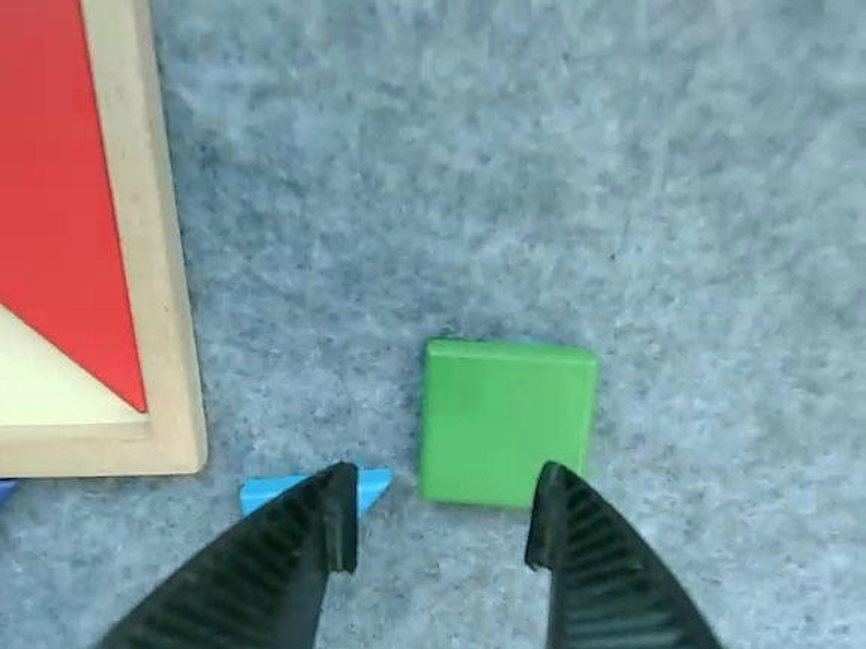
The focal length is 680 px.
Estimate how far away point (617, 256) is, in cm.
14.0
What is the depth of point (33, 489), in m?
0.164
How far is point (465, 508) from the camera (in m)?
0.160
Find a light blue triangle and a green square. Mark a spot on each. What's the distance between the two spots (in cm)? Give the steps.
Light blue triangle: at (370, 490), depth ≈ 15.6 cm
Green square: at (507, 409), depth ≈ 14.1 cm
Gap in the image plane ≈ 3.5 cm
Depth gap = 15.6 − 14.1 = 1.5 cm
Straight-line distance = √(gap in the image plane² + depth gap²) = √(3.5² + 1.5²) = 3.8 cm
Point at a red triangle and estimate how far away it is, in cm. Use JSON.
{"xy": [5, 169], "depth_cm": 13.2}
